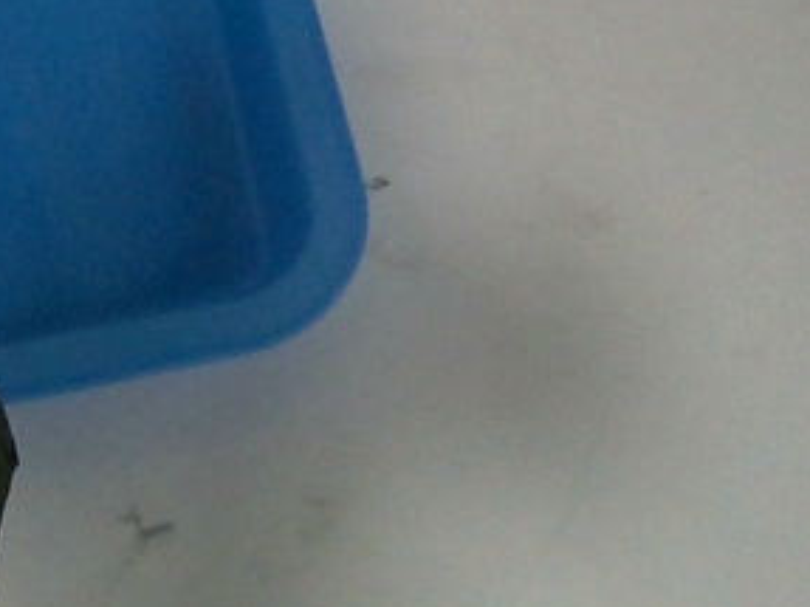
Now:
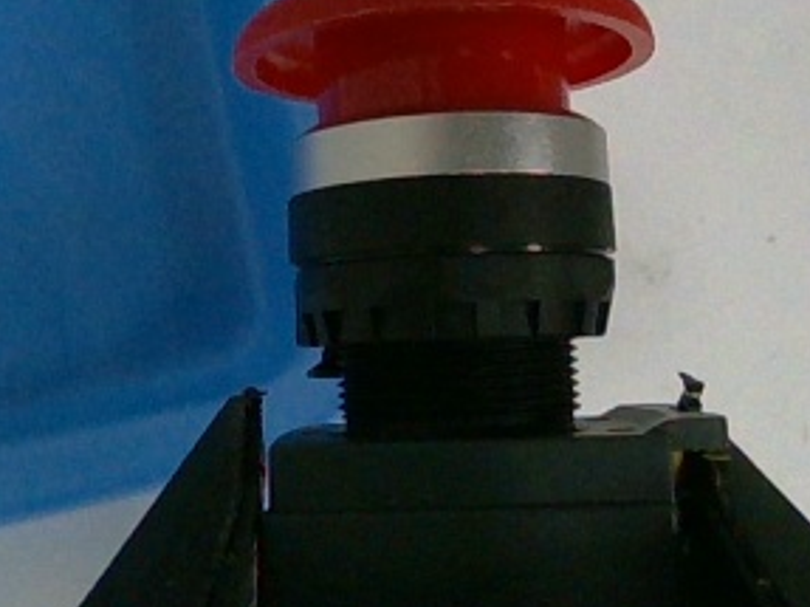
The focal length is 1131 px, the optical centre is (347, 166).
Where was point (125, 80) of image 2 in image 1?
[155, 76]
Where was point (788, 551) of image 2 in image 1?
on the gripper
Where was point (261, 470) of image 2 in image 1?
on the gripper
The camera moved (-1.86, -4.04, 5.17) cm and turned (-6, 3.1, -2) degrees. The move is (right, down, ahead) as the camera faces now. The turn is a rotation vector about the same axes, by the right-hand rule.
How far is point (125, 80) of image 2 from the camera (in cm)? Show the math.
Same point in image 1: (155, 76)
Lens distortion: small
Corrected for the turn = (155, 76) rotated by (6, -3.1, 2) degrees = (94, -54)
Parallax in y = -54 - 80 = -134 px
Pixels from centre = -54 - 166 = -220 px
Depth = (focal length × move down - pixels from centre × move ahead) / parallax = (1131 × (-4.04) - (-220) × 5.17) / (-134) = (-4569.24 - (-1137.4)) / (-134) = -3431.84 / (-134) = 25.6 cm
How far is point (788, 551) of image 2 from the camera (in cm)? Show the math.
Same point in image 1: it moves with the camera, so can't triangulate
Estimated depth ≈ 7.9 cm
